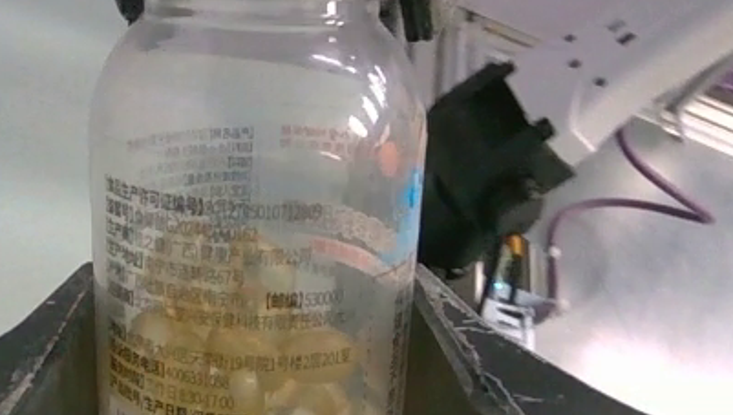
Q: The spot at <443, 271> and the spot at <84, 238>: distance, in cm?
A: About 24.8 centimetres
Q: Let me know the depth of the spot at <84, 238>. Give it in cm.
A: About 47.7 centimetres
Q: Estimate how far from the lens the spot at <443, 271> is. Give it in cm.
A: About 56.9 centimetres
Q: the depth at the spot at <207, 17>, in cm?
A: About 9.7 centimetres
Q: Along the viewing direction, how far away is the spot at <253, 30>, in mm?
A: About 97 millimetres
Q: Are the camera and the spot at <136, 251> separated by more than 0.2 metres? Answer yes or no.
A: No
